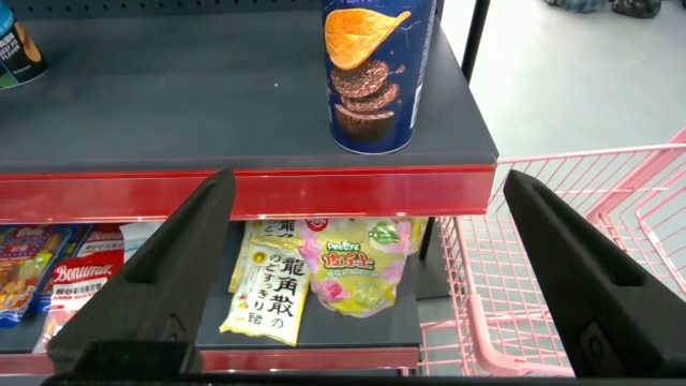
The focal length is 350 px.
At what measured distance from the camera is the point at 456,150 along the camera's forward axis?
0.27 meters

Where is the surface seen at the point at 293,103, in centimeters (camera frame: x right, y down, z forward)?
(-4.1, -7.8, 32.0)

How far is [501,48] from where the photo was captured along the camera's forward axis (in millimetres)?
2272

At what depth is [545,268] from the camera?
3.91 inches

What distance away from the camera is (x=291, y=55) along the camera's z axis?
0.39 m

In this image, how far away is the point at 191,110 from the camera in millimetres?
320

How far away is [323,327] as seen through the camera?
23.68 inches

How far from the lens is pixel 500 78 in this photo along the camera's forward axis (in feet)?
6.84

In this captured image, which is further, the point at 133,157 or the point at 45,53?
the point at 45,53

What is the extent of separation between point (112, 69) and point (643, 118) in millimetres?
2311

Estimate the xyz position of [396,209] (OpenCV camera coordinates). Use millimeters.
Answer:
(44, 14, 276)

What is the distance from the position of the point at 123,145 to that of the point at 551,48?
2637mm

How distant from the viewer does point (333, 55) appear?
22.0 centimetres

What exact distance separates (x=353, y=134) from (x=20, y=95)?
338 mm

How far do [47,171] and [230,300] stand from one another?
1.379ft
